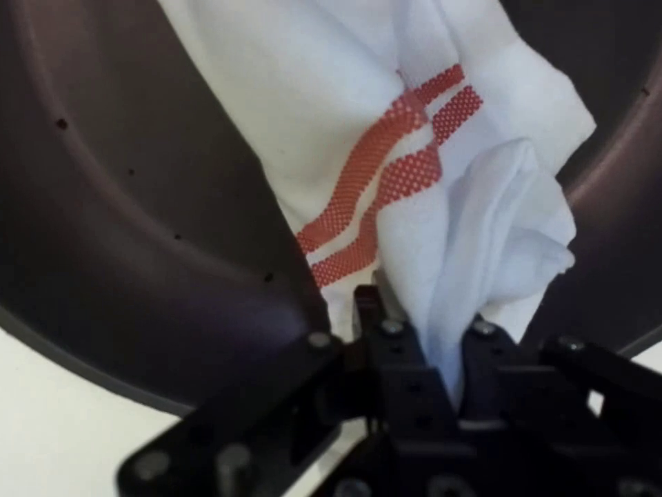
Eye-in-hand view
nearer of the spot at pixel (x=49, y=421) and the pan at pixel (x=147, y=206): the pan at pixel (x=147, y=206)
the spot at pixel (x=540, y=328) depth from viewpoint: 22 cm
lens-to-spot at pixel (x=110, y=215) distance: 21 cm
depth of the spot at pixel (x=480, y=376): 11 cm
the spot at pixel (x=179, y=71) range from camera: 19 cm
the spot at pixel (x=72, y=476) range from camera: 31 cm
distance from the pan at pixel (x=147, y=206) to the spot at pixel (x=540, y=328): 18 cm
